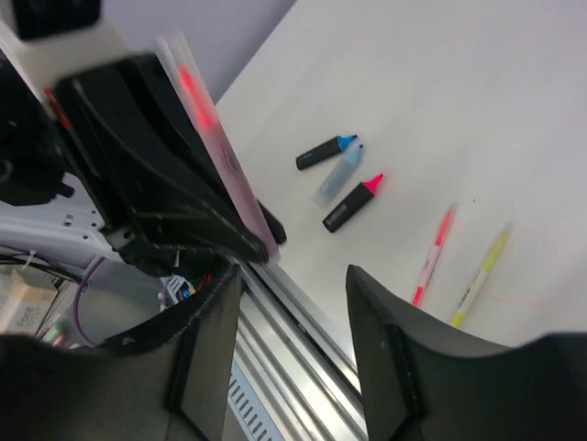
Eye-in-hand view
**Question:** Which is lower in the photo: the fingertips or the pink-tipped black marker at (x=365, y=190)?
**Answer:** The fingertips

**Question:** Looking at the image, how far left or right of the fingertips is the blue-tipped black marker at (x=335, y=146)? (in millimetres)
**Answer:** 57 to the right

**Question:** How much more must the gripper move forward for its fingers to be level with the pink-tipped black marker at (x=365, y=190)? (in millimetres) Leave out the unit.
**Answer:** 243

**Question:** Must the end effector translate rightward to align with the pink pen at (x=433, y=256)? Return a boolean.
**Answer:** True

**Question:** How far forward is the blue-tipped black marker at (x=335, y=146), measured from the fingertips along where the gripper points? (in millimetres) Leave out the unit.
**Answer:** 330

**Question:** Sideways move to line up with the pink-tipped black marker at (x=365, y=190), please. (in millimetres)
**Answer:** 89 to the right

